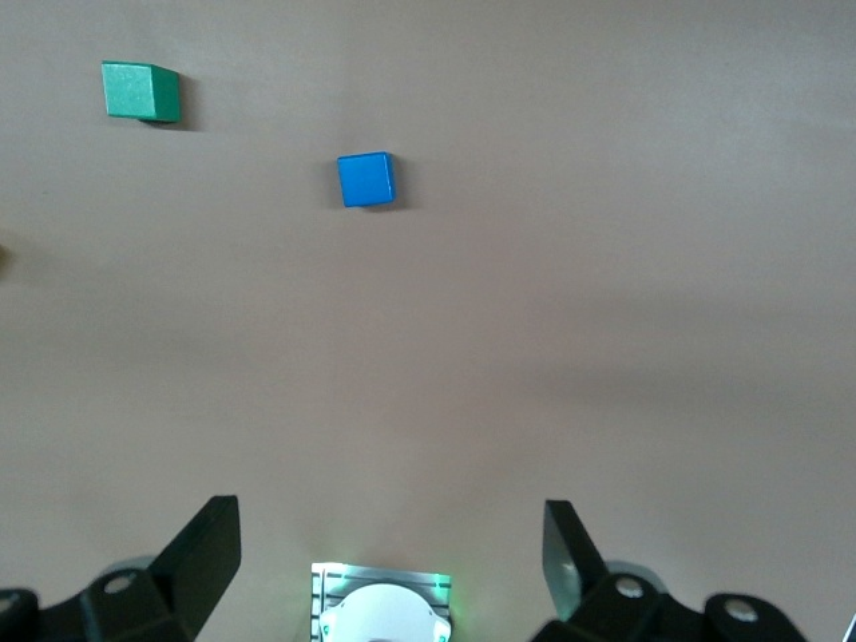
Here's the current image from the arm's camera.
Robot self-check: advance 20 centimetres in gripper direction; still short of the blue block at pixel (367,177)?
Yep.
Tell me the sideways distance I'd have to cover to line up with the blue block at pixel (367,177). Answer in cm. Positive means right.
-5.0
